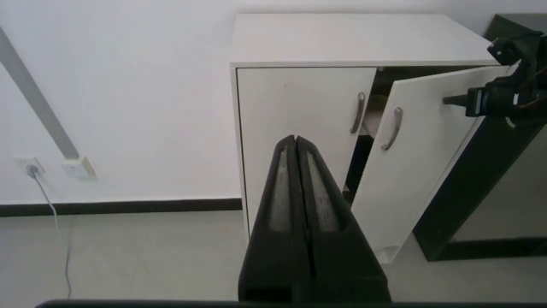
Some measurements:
**How much is the distance from the surface at (x=504, y=82) to the surface at (x=34, y=186) in cm? Answer in a sentence.**
The vector from the surface at (x=504, y=82) to the surface at (x=34, y=186) has a length of 157.4 cm.

**How far is the surface at (x=443, y=81) from where the picture was taken in cm? Tell me briefly.**
The surface at (x=443, y=81) is at a depth of 56.4 cm.

**depth of the surface at (x=126, y=134)
(Unit: cm) Answer in a sentence.**
The picture puts the surface at (x=126, y=134) at a depth of 101.1 cm.

